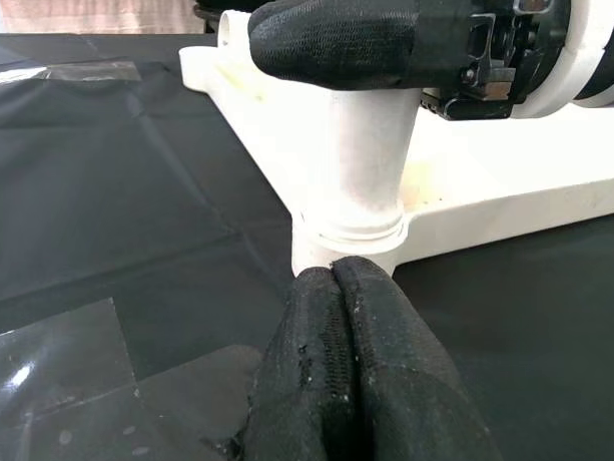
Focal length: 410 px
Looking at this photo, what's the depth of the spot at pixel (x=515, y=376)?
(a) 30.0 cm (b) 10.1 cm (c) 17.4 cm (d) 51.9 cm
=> c
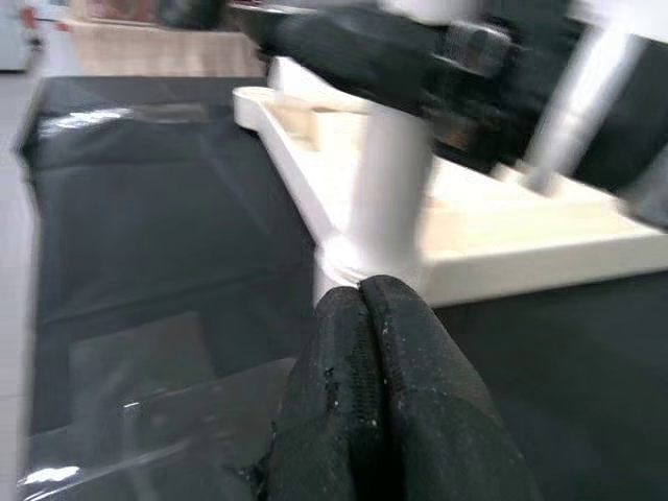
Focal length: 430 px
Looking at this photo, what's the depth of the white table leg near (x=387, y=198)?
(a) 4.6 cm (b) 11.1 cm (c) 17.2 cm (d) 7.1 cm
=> c
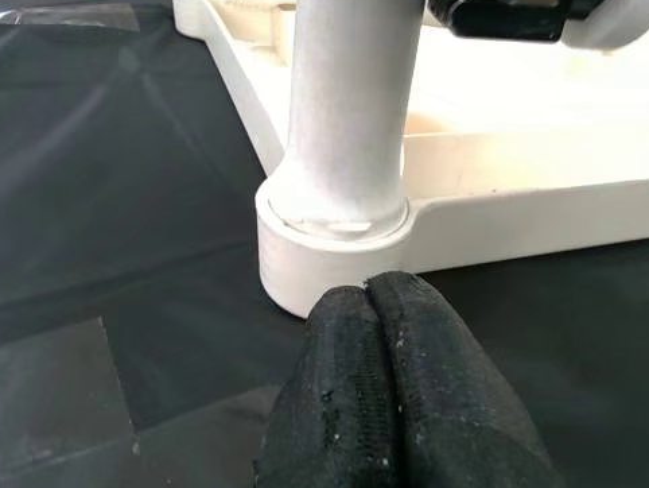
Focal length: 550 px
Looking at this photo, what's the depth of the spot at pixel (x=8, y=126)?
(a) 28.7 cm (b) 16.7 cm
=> a
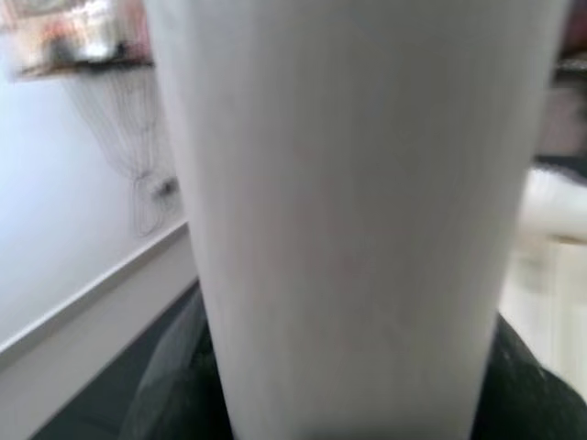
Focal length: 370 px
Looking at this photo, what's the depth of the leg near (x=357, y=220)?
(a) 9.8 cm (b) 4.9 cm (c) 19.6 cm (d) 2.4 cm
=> b
